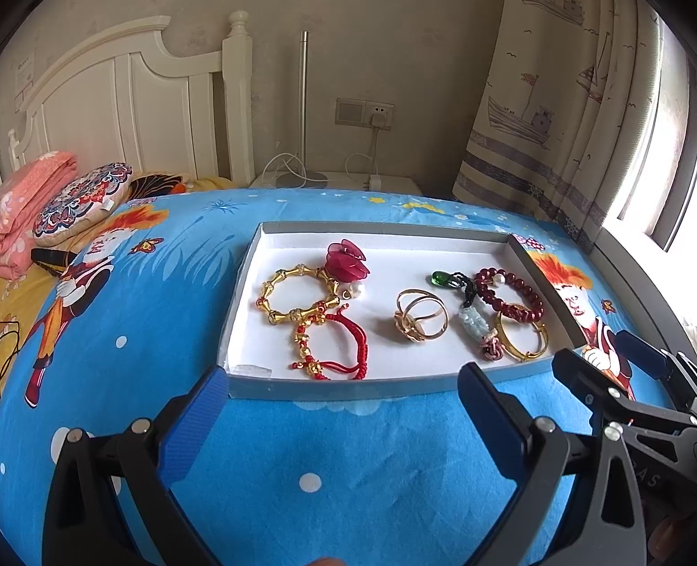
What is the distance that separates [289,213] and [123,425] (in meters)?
0.287

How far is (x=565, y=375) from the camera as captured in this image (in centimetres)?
10.8

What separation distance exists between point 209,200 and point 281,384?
301 millimetres

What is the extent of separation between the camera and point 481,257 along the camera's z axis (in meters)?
0.298

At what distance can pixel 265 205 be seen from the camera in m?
0.339

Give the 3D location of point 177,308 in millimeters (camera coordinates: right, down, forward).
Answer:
(-150, 22, 211)

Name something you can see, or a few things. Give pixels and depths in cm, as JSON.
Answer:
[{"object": "tray", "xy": [243, 389], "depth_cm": 15.0}]

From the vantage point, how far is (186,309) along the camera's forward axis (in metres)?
0.211

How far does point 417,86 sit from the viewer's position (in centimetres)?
67.1

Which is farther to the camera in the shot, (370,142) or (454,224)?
(370,142)

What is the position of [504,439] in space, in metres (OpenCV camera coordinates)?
(0.048, 0.048, 0.066)

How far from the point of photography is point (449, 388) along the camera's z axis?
0.172 metres

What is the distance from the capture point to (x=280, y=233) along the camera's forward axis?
270 mm

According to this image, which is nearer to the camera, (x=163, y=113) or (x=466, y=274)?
(x=466, y=274)

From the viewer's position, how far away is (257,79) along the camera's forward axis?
0.638 metres

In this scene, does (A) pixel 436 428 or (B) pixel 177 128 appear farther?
(B) pixel 177 128

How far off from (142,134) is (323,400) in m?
1.028

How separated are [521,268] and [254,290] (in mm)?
282
